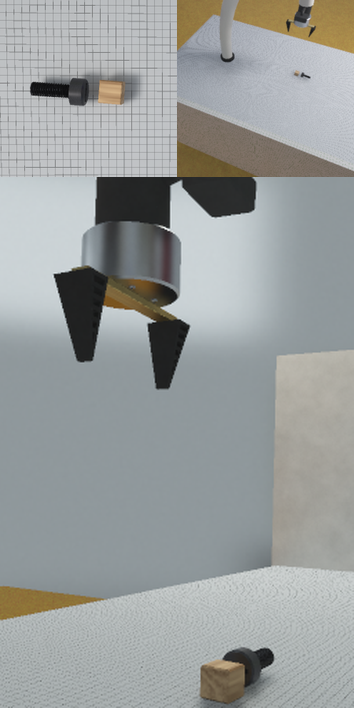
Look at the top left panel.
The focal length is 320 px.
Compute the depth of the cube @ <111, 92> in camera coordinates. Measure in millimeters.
349
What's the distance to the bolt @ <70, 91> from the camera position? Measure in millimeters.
353
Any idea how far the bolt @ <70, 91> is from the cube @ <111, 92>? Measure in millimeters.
43
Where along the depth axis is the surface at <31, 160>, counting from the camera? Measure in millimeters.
396
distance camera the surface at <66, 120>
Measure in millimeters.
386
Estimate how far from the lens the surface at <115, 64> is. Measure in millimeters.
373
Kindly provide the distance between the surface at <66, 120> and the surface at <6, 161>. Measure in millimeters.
85
